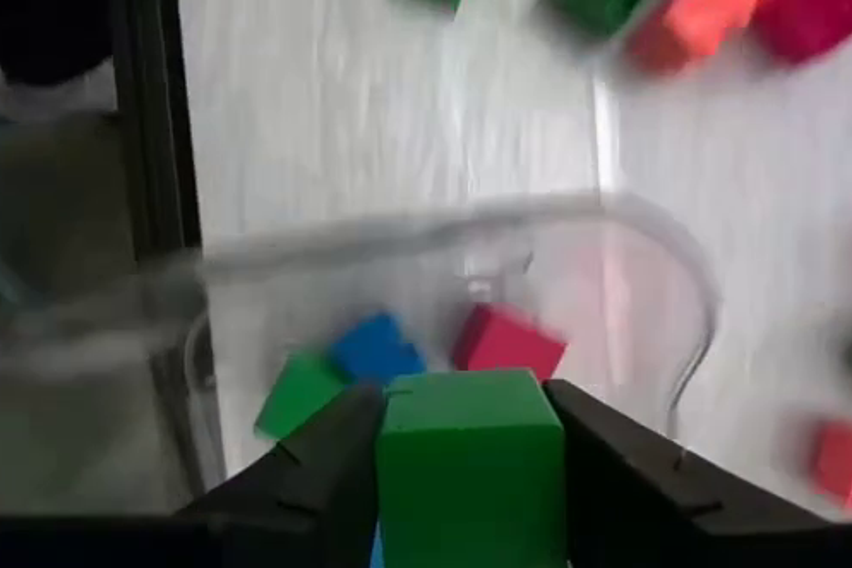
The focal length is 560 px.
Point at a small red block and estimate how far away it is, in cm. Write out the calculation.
Location: (503, 342)
Opposite edges: (462, 335), (564, 349)
Size in pixels = √((564 - 462)² + (349 - 335)²) = 103 px
Real size ≈ 3.9 cm
Distance = focal length × real size / size in pixels = 560 × 3.9 / 103 = 21.2 cm
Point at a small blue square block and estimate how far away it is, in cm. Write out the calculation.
Location: (372, 352)
Opposite edges: (349, 377), (404, 338)
Size in pixels = √((404 - 349)² + (377 - 338)²) = 67 px
Real size ≈ 2.4 cm
Distance = focal length × real size / size in pixels = 560 × 2.4 / 67 = 20.1 cm
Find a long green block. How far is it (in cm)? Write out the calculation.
Location: (472, 440)
Opposite edges: (379, 487), (562, 481)
Size in pixels = √((562 - 379)² + (487 - 481)²) = 183 px
Real size ≈ 2.8 cm
Distance = focal length × real size / size in pixels = 560 × 2.8 / 183 = 8.6 cm
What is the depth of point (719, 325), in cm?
23.5
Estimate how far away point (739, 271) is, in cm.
23.2
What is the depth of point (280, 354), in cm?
22.3
